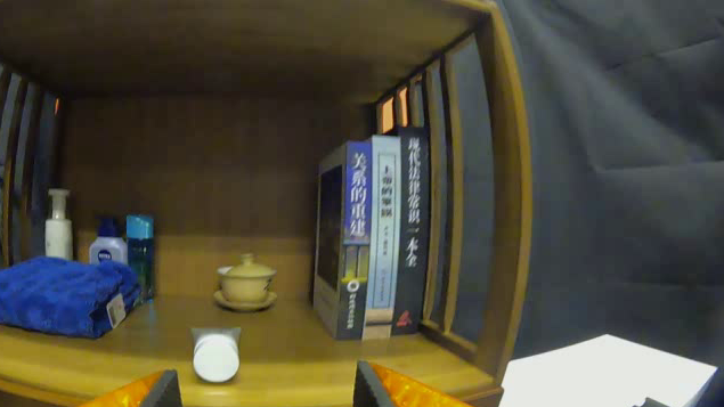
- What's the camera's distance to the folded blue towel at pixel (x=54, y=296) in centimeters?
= 26.7
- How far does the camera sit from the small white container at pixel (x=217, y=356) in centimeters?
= 24.9
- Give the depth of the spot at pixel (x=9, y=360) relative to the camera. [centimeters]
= 18.5
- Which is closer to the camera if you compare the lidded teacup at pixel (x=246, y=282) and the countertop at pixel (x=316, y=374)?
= countertop
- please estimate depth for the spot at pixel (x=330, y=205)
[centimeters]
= 46.3
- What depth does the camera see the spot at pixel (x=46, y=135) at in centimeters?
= 42.1
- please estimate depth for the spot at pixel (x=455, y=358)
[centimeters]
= 34.2
